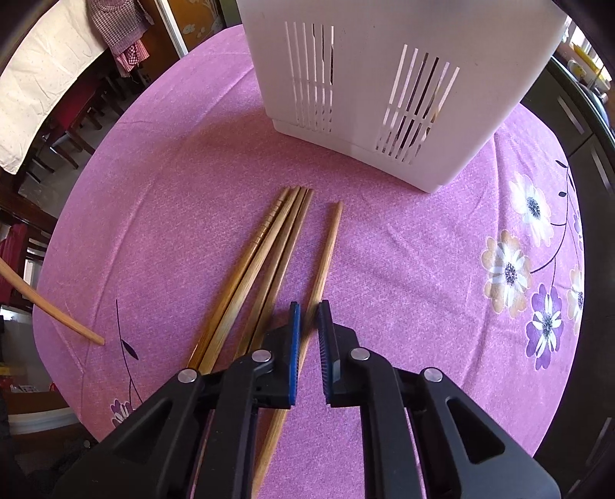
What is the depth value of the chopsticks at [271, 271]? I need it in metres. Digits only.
0.134
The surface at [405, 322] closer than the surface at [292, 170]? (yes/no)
Yes
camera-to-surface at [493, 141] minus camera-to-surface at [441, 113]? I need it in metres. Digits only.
0.078
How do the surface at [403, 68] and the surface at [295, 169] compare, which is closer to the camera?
surface at [403, 68]
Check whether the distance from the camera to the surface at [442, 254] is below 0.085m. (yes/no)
No
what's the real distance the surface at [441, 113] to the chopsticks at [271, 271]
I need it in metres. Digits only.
0.123
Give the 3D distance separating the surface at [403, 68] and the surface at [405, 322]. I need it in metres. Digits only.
0.132
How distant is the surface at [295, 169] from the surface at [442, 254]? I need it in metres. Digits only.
0.113
